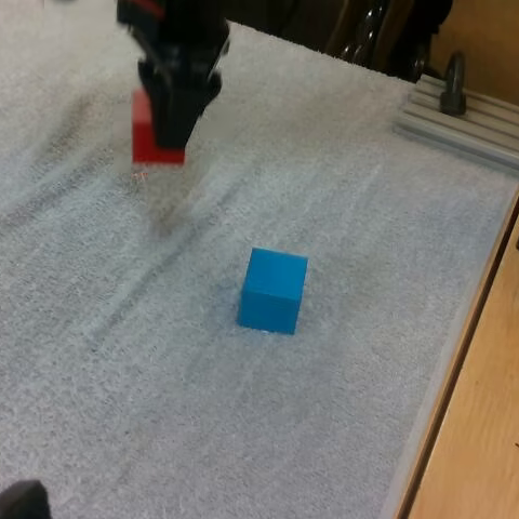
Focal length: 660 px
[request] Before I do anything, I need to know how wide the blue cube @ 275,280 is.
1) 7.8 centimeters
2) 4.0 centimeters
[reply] 2)
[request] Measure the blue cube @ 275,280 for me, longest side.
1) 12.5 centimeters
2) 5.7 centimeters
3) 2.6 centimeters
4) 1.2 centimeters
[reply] 2)
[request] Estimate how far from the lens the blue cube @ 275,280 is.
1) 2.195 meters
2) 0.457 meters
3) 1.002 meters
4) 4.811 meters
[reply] 2)
